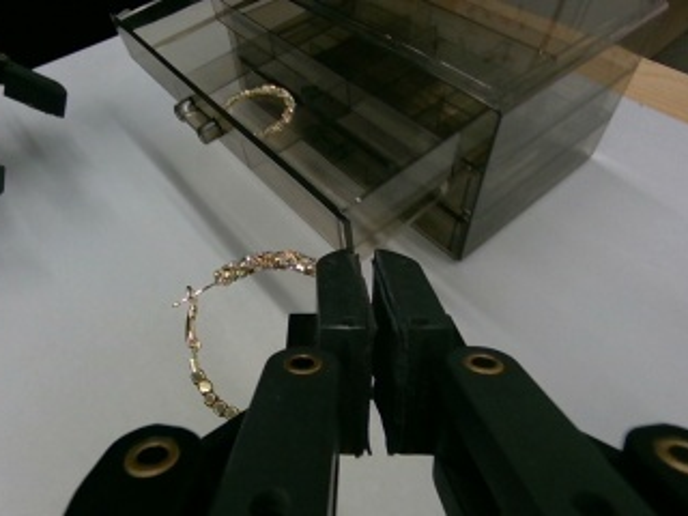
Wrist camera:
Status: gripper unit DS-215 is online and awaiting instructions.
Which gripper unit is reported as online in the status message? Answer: The status message reports that gripper unit DS-215 is online.
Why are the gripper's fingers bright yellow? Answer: The gripper's fingers are not bright yellow; they are black.
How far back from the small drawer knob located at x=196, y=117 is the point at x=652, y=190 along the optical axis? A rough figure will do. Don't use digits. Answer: seven centimetres
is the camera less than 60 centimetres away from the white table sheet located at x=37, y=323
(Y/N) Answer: Y
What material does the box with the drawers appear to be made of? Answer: It appears to be made of tinted, see-through plastic.
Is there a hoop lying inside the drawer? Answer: Yes, there is.
